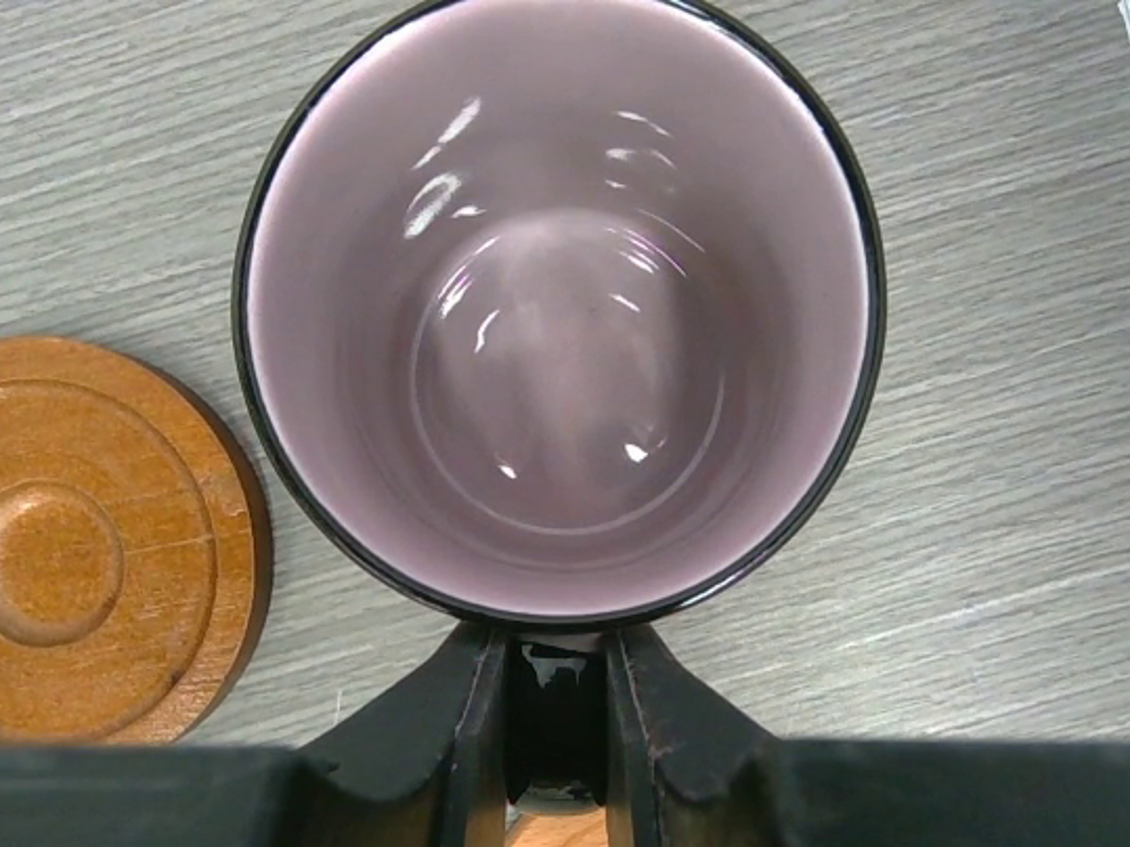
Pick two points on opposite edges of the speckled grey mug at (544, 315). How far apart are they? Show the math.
Physical span ~ 8.8 cm
Edges: (235, 315), (881, 315)
Apparent span = 881 - 235 = 646 px
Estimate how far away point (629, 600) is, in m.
0.113
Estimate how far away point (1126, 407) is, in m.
0.201
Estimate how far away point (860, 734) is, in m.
0.210
